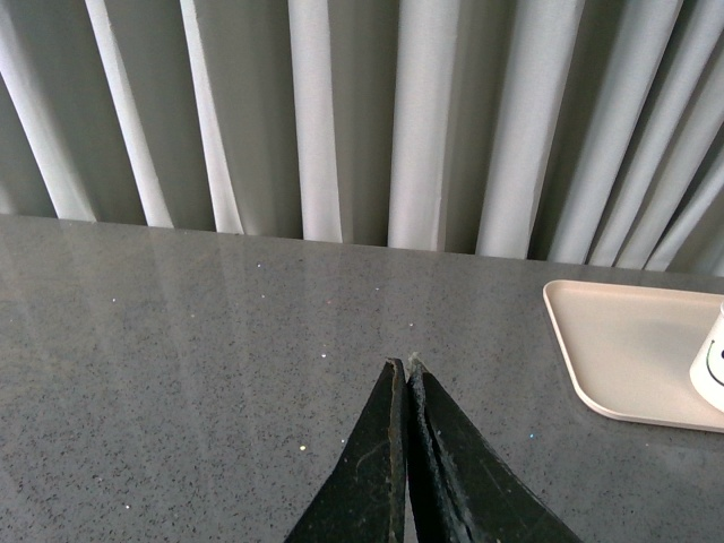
<question>Range to the surface at (623, 365) in inches? Roughly is fine. Answer in a sentence.</question>
<answer>The depth is 18 in.</answer>
<question>Range to the surface at (535, 32) in inches? Roughly is fine. Answer in a sentence.</question>
<answer>The depth is 19 in.</answer>
<question>Range to the surface at (58, 232) in inches? Roughly is fine. Answer in a sentence.</question>
<answer>The depth is 27 in.</answer>
<question>Range to the surface at (29, 34) in inches? Roughly is fine. Answer in a sentence.</question>
<answer>The depth is 23 in.</answer>
<question>Range to the surface at (643, 86) in inches? Roughly is fine. Answer in a sentence.</question>
<answer>The depth is 19 in.</answer>
<question>Range to the surface at (491, 279) in inches? Roughly is fine. Answer in a sentence.</question>
<answer>The depth is 24 in.</answer>
